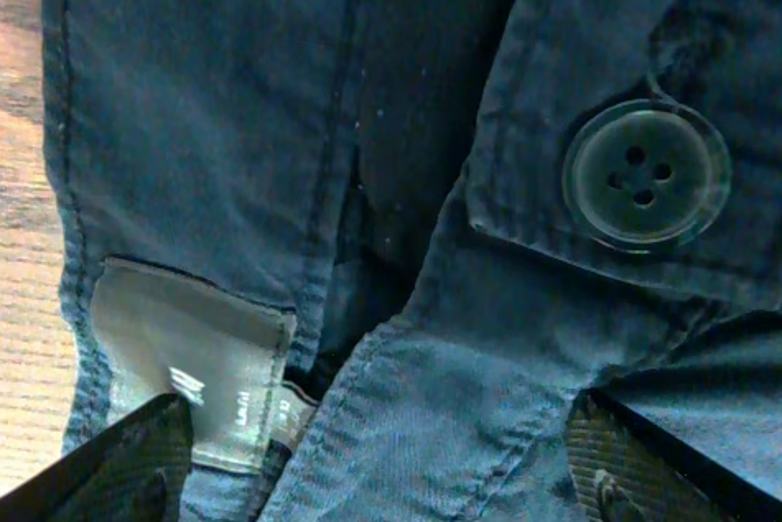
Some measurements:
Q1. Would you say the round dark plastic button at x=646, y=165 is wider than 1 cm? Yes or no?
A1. Yes

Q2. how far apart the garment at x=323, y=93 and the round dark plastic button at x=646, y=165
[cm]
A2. About 4.3 cm

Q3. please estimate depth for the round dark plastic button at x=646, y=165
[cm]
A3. About 6.8 cm

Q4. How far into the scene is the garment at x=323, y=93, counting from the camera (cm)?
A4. About 7.0 cm

